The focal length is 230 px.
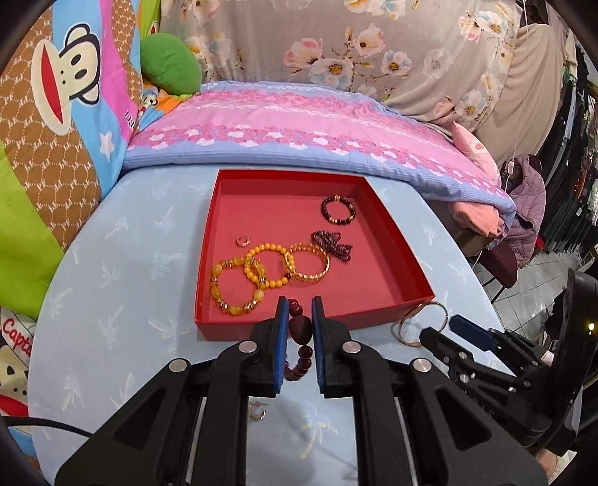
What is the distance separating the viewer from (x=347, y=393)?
0.063m

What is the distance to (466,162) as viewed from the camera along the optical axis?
2.489 ft

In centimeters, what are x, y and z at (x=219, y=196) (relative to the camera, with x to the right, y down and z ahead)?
(-11.7, -6.7, 31.8)

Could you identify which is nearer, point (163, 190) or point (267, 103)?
point (163, 190)

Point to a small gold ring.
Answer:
(258, 411)

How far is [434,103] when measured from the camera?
910 millimetres

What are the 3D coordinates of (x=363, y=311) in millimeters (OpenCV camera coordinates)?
(58, 62, 194)

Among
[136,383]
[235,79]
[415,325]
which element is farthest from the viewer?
[235,79]

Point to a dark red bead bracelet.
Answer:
(300,331)

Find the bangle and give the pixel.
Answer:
(407, 331)

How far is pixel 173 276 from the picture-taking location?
0.789 ft

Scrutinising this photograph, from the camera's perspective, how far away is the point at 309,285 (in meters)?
0.262

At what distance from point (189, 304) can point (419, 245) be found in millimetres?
345

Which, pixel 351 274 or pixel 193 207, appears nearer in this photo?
pixel 351 274

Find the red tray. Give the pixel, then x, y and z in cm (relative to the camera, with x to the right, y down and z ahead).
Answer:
[224, 329], at (-6.3, 7.2, 17.7)

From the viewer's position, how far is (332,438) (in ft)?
0.487

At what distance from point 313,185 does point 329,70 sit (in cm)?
92.4

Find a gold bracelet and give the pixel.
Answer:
(306, 267)

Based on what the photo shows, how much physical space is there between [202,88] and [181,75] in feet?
0.640

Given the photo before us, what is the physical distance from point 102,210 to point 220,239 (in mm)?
241

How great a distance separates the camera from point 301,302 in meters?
0.245

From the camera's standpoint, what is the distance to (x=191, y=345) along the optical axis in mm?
191
